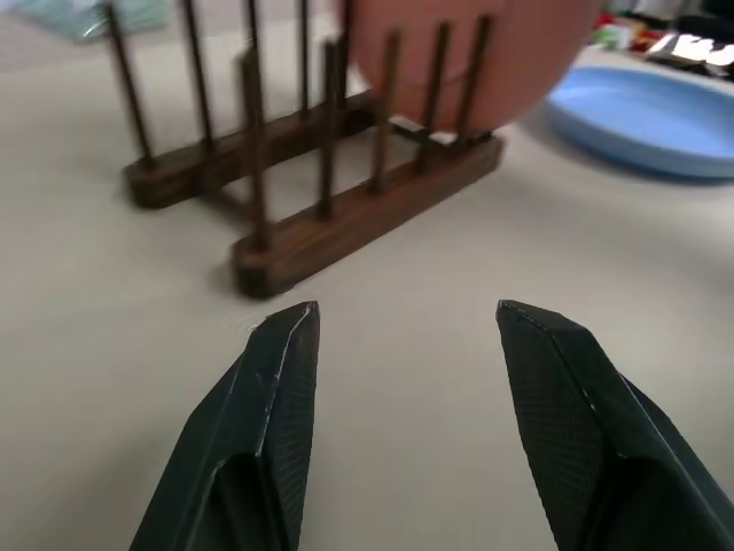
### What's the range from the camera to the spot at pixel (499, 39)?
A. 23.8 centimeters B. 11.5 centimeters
A

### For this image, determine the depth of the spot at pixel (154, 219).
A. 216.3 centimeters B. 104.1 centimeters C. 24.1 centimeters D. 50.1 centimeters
C

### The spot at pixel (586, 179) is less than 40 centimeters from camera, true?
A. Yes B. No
A

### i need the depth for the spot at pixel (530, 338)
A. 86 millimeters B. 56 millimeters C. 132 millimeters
A

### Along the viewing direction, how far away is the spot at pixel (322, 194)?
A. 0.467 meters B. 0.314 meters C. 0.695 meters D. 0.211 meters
D

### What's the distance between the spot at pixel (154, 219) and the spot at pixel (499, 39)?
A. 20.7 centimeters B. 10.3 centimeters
A

